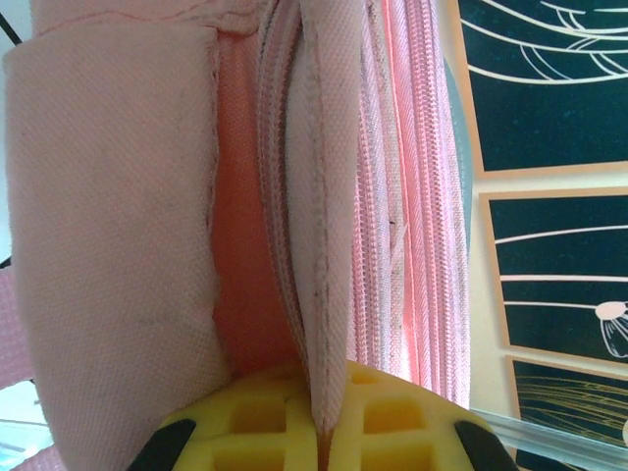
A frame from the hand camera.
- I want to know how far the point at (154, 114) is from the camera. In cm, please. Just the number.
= 6.8
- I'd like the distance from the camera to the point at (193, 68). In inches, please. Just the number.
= 2.8
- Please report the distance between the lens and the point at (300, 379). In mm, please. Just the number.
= 79
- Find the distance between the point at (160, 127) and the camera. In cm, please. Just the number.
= 6.8
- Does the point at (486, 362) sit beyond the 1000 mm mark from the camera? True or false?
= false
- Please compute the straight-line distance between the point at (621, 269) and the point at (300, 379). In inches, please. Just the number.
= 22.2
